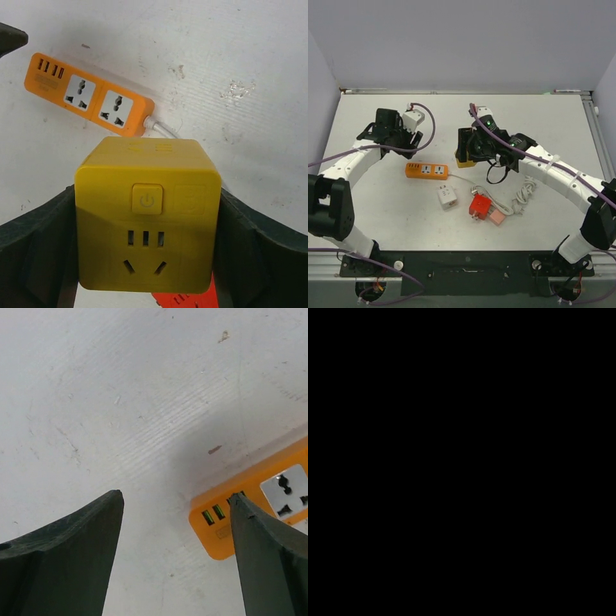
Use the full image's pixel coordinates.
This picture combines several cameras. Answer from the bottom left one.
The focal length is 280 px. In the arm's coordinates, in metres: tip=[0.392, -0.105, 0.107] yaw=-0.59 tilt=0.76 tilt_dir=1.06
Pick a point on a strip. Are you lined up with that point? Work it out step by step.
Strip: pixel (299, 481)
Spot straight below the gripper: (189, 471)
Offset right in the image ≈ 0.085 m
Offset up in the image ≈ -0.002 m
Image right, in the arm's axes = (cos(yaw), sin(yaw)) = (cos(-0.59), sin(-0.59)) = (0.831, -0.556)
Image up, in the arm's axes = (-sin(yaw), cos(yaw)) = (0.556, 0.831)
Move = offset right * image right + offset up * image up = 0.085 * (0.831, -0.556) + (-0.002) * (0.556, 0.831) = (0.070, -0.049) m
Target = tip + move = (0.392, -0.105) + (0.070, -0.049) = (0.462, -0.154) m
Length of the move = sqrt(0.070^2 + (-0.049)^2) = 0.085 m
Lined up (within 0.02 m)? 0.085 >= 0.02, so no
